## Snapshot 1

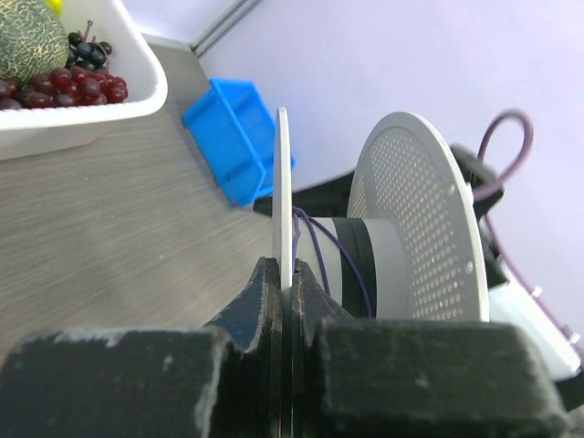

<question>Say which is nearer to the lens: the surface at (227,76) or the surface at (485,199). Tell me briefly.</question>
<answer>I'd say the surface at (485,199).</answer>
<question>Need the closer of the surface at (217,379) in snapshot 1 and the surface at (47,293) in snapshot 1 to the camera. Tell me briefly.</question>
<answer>The surface at (217,379) in snapshot 1, by the look of it.</answer>
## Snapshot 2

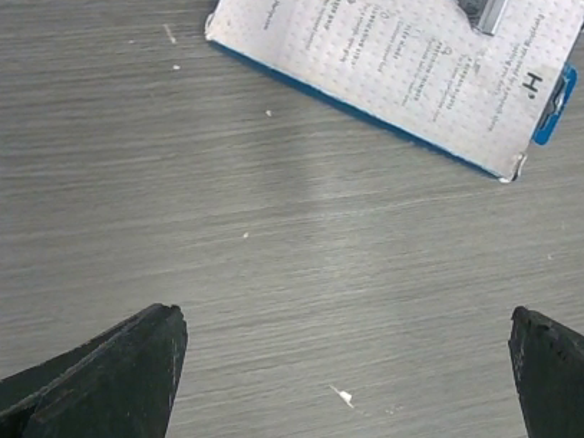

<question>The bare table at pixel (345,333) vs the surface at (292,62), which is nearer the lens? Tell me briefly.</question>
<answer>I'd say the surface at (292,62).</answer>
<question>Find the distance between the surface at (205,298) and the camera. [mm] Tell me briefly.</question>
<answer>Its depth is about 347 millimetres.</answer>
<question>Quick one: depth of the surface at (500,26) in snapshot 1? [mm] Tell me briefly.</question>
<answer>The surface at (500,26) in snapshot 1 sits about 647 millimetres away.</answer>
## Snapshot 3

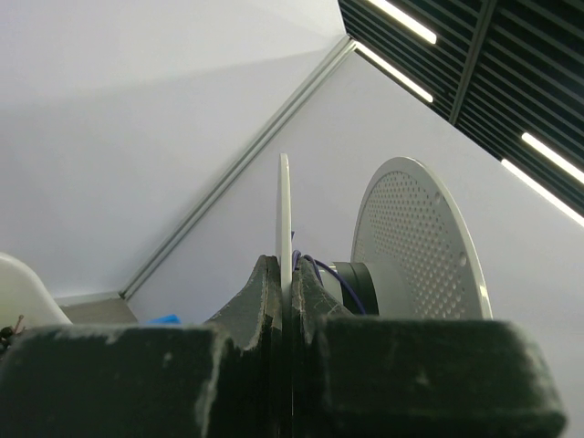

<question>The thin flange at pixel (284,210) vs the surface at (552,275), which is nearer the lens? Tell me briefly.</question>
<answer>The thin flange at pixel (284,210) is closer.</answer>
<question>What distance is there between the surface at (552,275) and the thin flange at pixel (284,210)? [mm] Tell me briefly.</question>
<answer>Straight line: 852 millimetres.</answer>
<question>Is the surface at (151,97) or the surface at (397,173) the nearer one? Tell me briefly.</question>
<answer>The surface at (397,173) is in front.</answer>
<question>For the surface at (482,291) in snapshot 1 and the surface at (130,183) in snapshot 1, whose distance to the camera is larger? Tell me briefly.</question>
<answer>Looks like the surface at (130,183) in snapshot 1.</answer>
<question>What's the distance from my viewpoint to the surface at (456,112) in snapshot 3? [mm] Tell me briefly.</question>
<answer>Close to 3611 millimetres.</answer>
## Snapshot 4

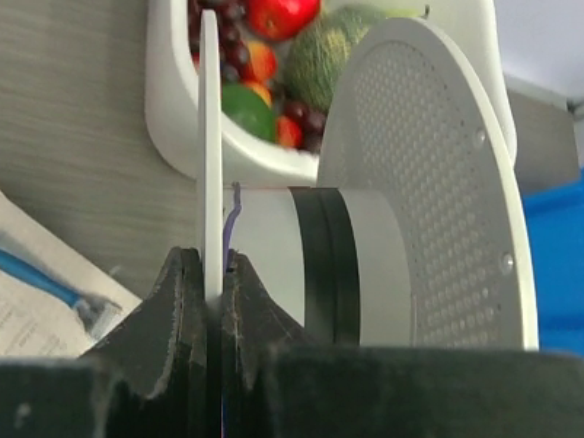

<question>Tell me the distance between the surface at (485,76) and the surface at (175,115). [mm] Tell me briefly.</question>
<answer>Looks like 323 millimetres.</answer>
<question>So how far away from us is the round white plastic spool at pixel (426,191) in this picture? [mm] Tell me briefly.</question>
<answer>Looks like 164 millimetres.</answer>
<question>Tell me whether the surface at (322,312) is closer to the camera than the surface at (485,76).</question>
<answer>Yep.</answer>
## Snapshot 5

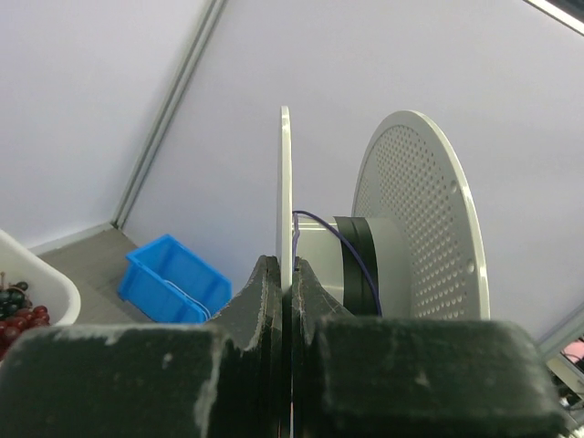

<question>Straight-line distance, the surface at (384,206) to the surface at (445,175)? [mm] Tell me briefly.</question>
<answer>That's roughly 63 millimetres.</answer>
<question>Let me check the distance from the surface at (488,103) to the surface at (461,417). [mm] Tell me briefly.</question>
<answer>About 807 millimetres.</answer>
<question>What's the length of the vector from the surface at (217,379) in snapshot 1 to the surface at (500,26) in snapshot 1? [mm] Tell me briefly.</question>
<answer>About 813 millimetres, straight-line.</answer>
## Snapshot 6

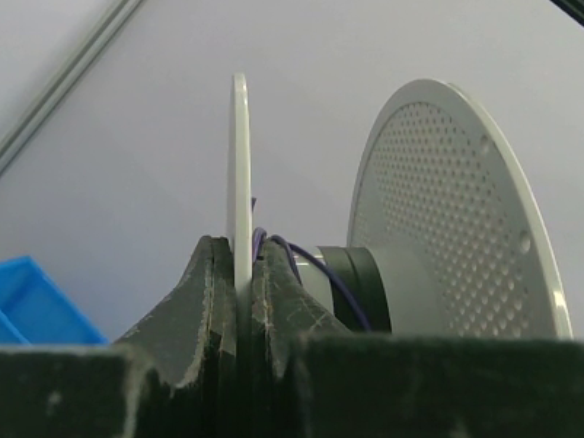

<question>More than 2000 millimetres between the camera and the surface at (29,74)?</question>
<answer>Nope.</answer>
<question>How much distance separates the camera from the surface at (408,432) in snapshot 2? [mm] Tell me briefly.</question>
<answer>The camera is 376 millimetres from the surface at (408,432) in snapshot 2.</answer>
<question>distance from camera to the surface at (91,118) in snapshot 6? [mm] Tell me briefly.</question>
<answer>933 millimetres from the camera.</answer>
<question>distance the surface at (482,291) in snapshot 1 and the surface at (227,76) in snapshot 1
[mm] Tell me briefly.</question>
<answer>They're about 891 millimetres apart.</answer>
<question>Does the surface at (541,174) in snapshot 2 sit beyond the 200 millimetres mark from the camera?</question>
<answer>Yep.</answer>
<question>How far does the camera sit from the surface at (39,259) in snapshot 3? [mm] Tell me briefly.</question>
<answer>Its depth is about 714 millimetres.</answer>
